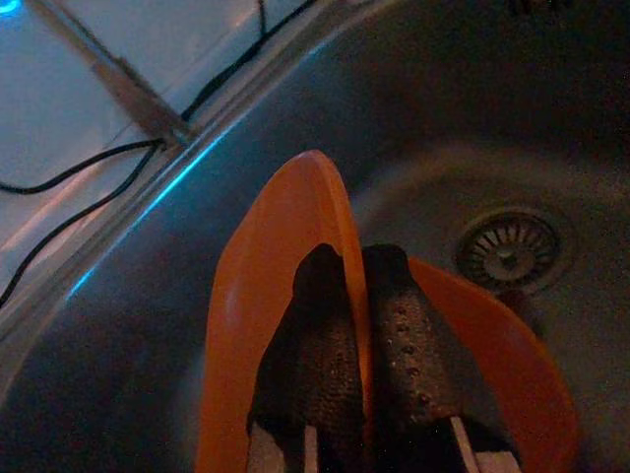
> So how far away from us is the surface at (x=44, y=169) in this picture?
379 millimetres.
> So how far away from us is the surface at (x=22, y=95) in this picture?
351 millimetres.
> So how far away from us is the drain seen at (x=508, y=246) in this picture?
364 millimetres.
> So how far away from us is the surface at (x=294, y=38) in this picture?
400 millimetres.
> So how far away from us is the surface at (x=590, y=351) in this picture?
282 millimetres.
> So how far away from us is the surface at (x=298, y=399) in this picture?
59 millimetres.
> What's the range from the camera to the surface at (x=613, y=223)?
317 millimetres.
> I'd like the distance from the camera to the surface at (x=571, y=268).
323 millimetres.
